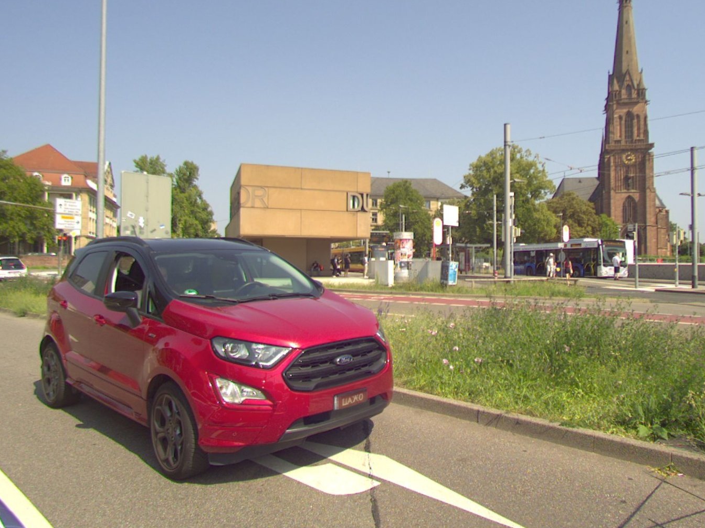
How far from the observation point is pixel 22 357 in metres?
8.18

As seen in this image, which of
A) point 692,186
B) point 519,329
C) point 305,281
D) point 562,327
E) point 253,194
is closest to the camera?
point 305,281

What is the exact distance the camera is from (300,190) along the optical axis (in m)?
36.7

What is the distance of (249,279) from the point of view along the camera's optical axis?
5.69 meters

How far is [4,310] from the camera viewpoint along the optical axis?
14702 mm

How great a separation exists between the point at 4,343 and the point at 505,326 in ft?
27.7

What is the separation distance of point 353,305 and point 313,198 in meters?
33.1

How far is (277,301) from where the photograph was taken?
3.99 meters

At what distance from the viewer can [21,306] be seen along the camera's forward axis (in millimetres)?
13642

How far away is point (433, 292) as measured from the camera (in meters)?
20.0

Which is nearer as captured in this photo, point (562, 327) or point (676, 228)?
point (562, 327)

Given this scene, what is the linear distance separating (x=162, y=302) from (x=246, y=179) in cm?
3294

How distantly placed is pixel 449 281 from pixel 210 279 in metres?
15.6

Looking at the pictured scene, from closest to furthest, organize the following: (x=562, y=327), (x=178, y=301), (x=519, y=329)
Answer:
(x=178, y=301) < (x=562, y=327) < (x=519, y=329)

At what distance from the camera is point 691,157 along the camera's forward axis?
25.2 metres

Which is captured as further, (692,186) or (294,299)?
(692,186)

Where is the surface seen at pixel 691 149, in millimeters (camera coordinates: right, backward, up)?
(17445, -25302, 5737)

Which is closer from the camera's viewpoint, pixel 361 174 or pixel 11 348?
pixel 11 348

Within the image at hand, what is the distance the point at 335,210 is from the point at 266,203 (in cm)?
481

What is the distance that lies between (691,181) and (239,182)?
27.1 metres

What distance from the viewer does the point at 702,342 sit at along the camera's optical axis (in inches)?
229

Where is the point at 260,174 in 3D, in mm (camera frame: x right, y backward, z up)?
(-6199, -35952, 5876)

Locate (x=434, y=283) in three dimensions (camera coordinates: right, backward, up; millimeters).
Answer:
(3363, -21259, -788)
